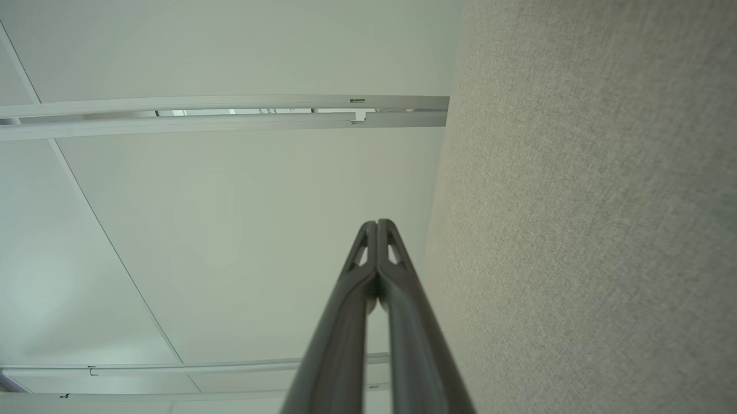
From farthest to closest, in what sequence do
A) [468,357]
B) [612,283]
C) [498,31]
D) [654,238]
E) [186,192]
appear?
[186,192]
[468,357]
[498,31]
[612,283]
[654,238]

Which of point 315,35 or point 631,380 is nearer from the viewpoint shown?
point 631,380

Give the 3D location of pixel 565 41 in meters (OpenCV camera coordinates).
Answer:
(0.117, -0.098, 0.165)

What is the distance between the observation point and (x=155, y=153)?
0.663 meters

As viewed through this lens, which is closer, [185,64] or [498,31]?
[498,31]

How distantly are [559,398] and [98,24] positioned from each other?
35.06 inches

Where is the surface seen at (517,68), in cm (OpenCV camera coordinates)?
(11.4, -10.6, 21.5)

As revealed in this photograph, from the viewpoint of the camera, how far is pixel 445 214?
0.400 metres

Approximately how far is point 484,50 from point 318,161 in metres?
0.481

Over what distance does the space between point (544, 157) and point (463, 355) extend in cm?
26.2

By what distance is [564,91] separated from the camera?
0.168 metres

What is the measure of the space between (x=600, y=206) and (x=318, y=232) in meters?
0.696

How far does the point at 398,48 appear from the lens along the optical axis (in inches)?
23.06

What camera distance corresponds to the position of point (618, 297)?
5.48 inches

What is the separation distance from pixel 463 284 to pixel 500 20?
0.877 feet

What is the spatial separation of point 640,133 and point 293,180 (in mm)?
663

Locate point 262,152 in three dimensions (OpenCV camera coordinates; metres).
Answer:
(-0.252, -0.126, 0.673)

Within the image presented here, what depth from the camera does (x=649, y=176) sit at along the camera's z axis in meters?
0.121

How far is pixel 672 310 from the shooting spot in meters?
0.115

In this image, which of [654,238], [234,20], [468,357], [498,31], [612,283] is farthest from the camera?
[234,20]

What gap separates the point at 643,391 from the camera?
128mm

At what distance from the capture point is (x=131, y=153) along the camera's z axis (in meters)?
0.657

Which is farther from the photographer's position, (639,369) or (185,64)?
(185,64)
